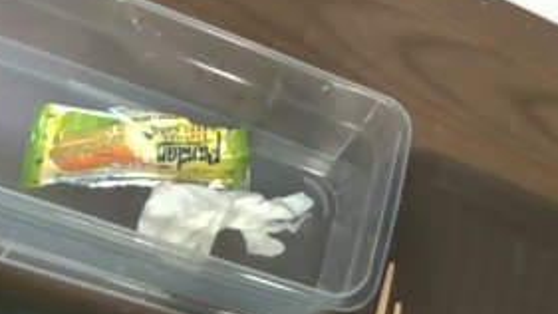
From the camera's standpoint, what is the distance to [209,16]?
50.9 cm

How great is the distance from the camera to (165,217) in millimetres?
394

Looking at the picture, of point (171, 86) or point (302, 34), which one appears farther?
point (302, 34)

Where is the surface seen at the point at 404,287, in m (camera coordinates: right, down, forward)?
(0.087, 0.090, 0.434)

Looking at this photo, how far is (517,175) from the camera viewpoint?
502 mm

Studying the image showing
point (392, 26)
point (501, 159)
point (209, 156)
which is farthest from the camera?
point (392, 26)

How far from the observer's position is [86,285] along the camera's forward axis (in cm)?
39.2

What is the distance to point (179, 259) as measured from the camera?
0.341m

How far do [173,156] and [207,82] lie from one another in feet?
0.169

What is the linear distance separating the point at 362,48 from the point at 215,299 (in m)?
0.246

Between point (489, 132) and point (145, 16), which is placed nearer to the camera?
point (145, 16)

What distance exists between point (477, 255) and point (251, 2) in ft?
0.856

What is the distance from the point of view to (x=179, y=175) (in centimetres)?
41.8

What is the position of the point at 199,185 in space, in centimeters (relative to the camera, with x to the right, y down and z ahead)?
(-4.8, 1.9, 40.5)

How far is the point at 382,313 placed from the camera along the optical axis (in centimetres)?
42.0

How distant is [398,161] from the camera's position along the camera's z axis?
35.7 centimetres

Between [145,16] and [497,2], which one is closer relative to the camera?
[145,16]

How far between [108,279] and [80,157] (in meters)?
0.077

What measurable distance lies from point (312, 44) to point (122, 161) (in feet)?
0.602

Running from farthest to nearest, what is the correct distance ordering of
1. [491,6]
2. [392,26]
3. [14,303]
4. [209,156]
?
[491,6], [392,26], [209,156], [14,303]

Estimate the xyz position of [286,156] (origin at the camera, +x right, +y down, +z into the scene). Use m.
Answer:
(0.007, 0.000, 0.456)

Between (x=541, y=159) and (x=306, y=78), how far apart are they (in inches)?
9.46

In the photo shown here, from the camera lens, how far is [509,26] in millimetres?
576
